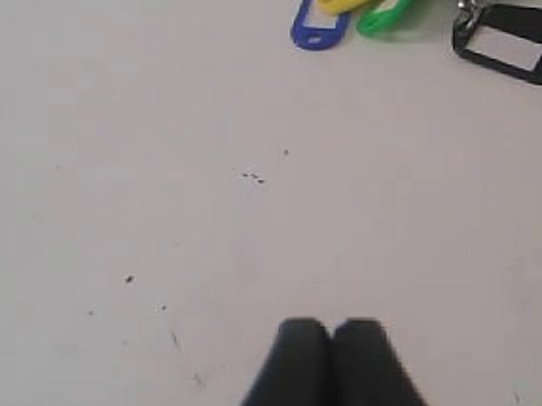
Q1. Can you tell me which is farther away, the point at x=116, y=192 or the point at x=391, y=338?
A1. point at x=116, y=192

Q2. What is the true 3D distance from the point at x=391, y=338 to the point at x=72, y=40 (mm)? Digits only.
A2. 199

Q3. depth from camera for the point at x=211, y=279
Measure in mm. Digits only.
A3. 302

